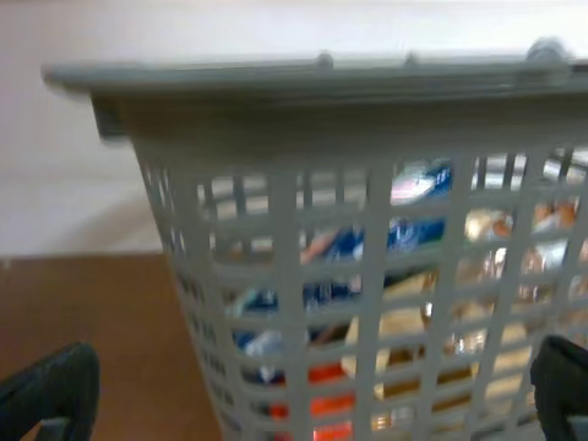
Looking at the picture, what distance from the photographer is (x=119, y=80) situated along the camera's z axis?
0.110 meters

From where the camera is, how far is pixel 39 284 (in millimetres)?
572

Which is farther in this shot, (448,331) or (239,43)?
(239,43)

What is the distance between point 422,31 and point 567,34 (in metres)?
0.211

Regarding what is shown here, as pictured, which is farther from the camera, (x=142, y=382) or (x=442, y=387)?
(x=142, y=382)

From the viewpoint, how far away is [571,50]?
0.529 metres

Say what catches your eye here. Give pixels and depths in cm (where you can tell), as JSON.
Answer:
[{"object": "container", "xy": [433, 99], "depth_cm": 12.2}, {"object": "blue box", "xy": [413, 233]}]

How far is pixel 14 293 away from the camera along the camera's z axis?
55.5cm

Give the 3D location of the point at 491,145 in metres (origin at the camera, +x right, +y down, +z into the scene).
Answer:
(0.076, -0.029, 0.146)

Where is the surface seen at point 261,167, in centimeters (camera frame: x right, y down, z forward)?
(-1.0, -1.8, 13.5)

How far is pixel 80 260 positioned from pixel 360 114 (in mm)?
621

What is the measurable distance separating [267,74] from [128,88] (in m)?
0.037

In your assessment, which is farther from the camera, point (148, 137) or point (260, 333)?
point (260, 333)

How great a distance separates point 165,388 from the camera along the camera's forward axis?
1.237 feet

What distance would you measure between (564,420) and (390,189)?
90mm

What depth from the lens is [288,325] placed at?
0.551ft

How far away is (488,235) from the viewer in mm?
173

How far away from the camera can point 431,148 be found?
0.466 feet
